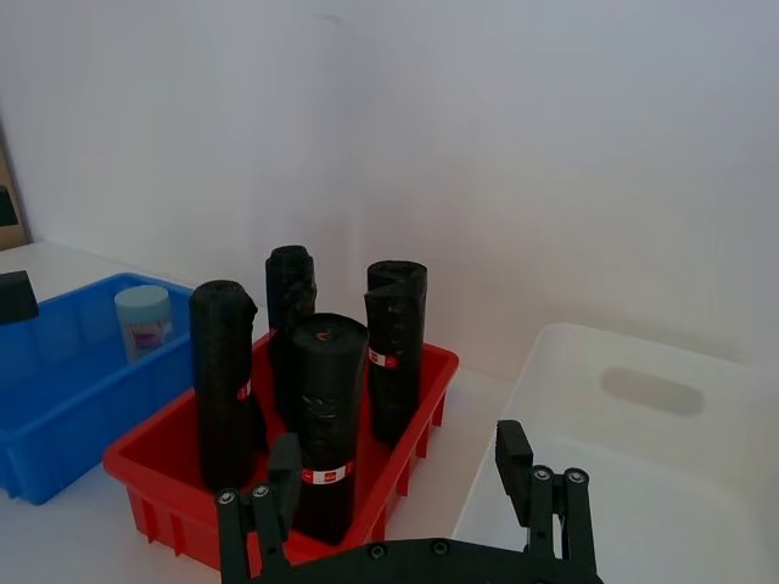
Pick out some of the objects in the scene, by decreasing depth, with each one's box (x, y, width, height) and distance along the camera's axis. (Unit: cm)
blue plastic bin: [0, 274, 192, 231]; 46.8 cm
small jar: [114, 285, 58, 78]; 46.2 cm
white plastic bin: [454, 325, 325, 259]; 40.0 cm
black plastic bag roll: [265, 246, 51, 183]; 39.1 cm
black plastic bag roll: [365, 260, 62, 187]; 36.0 cm
black plastic bag roll: [189, 281, 78, 211]; 33.7 cm
red plastic bin: [103, 337, 356, 232]; 33.0 cm
black plastic bag roll: [291, 314, 77, 230]; 26.1 cm

